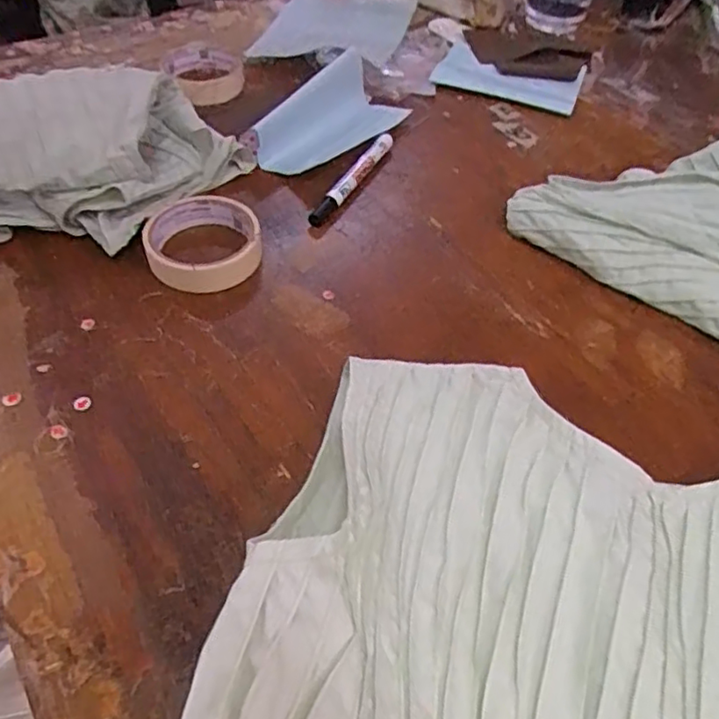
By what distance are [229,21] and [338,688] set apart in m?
0.779

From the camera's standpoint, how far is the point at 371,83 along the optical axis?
63.4 centimetres

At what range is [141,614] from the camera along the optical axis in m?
0.321

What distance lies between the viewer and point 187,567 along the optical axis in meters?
0.338

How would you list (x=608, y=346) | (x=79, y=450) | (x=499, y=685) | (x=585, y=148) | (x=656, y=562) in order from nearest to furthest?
(x=499, y=685) < (x=656, y=562) < (x=79, y=450) < (x=608, y=346) < (x=585, y=148)

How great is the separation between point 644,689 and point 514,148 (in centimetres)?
49.1

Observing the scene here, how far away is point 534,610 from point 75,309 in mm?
370

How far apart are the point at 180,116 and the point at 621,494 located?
482 mm

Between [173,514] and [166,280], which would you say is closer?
[173,514]

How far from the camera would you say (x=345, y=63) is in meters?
0.604

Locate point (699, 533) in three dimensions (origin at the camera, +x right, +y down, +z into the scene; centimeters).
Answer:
(19.4, 9.9, 34.8)

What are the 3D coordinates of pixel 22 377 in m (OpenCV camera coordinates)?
(-0.226, 0.012, 0.408)

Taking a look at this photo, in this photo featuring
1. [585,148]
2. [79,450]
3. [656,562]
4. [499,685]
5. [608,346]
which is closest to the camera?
[499,685]

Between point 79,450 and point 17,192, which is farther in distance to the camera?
point 17,192

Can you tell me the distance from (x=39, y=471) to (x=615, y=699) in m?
0.337

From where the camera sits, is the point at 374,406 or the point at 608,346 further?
the point at 608,346

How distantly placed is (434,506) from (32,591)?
22.4 cm

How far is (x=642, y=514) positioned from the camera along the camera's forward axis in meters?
0.342

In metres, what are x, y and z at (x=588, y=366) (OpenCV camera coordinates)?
(0.169, 0.005, 0.448)

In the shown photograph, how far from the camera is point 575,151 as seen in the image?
0.611 metres

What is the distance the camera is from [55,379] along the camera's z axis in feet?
1.348

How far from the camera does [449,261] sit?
1.663 ft

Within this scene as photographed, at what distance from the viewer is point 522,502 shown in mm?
352
